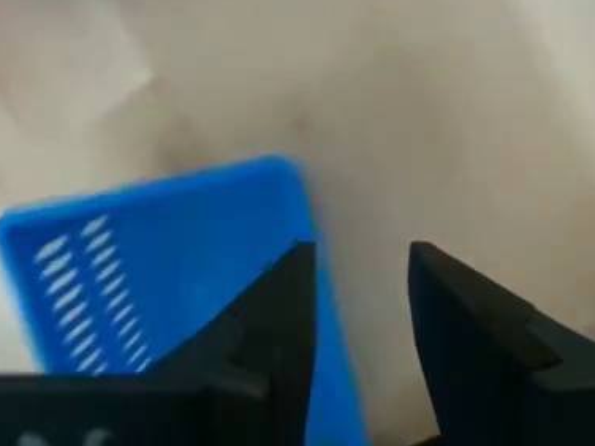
Determine the axial distance between the fingertips and the blue basket located at (130, 260). 111 millimetres
left/right distance from the fingertips to the blue basket located at (130, 260) left 101 millimetres
